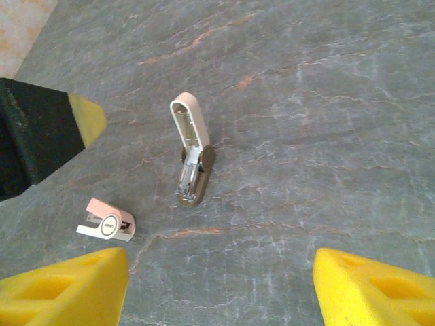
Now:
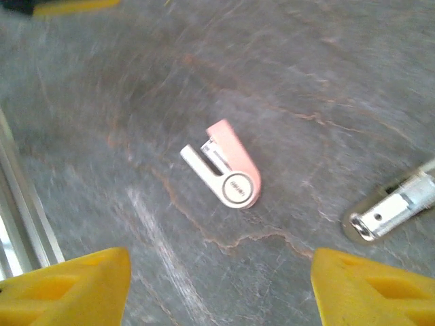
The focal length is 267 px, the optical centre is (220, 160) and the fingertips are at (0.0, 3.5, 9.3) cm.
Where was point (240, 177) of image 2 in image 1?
[108, 218]
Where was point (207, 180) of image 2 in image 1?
[92, 233]
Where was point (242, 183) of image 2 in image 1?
[110, 220]
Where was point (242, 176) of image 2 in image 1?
[109, 217]
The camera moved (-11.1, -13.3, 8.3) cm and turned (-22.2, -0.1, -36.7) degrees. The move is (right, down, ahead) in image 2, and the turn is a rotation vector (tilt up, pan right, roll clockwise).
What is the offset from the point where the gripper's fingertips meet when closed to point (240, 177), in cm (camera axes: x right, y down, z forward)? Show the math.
In image 1: (108, 218)
Lens distortion: small
With the camera's turn undone = (108, 218) rotated by (22.2, 0.1, 36.7) degrees = (124, 38)
Parallax in y = 38 - 177 = -139 px
Pixels from centre = 38 - 160 = -122 px
Depth = (focal length * move down - pixels from centre * move ahead) / parallax = (267 * (-13.3) - (-122) * 8.3) / (-139) = (-3551.1 - (-1012.6)) / (-139) = -2538.5 / (-139) = 18.3 cm
Right of the camera = (x - centre x) * depth / focal length = (240 - 220) * 18.3 / 267 = 1.4 cm
Down from the camera = (y - centre y) * depth / focal length = (177 - 160) * 18.3 / 267 = 1.2 cm
Offset = (right, down, depth) - fingertips = (1.4, 1.2, 18.3) - (0.0, 3.5, 9.3) = (1.4, -2.3, 9.0) cm
Is that point where the fingertips would close? no
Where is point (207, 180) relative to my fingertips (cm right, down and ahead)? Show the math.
In image 1: (92, 233)
Lens distortion: small
With the camera's turn undone = (92, 233) rotated by (22.2, 0.1, 36.7) degrees = (103, 41)
Parallax in y = 41 - 180 = -139 px
Pixels from centre = 41 - 160 = -119 px
Depth = (focal length * move down - pixels from centre * move ahead) / parallax = (267 * (-13.3) - (-119) * 8.3) / (-139) = (-3551.1 - (-987.7)) / (-139) = -2563.4 / (-139) = 18.4 cm
Right of the camera = (x - centre x) * depth / focal length = (207 - 220) * 18.4 / 267 = -0.9 cm
Down from the camera = (y - centre y) * depth / focal length = (180 - 160) * 18.4 / 267 = 1.4 cm
Offset = (right, down, depth) - fingertips = (-0.9, 1.4, 18.4) - (0.0, 3.5, 9.3) = (-0.9, -2.1, 9.1) cm
Is that point where the fingertips would close? no
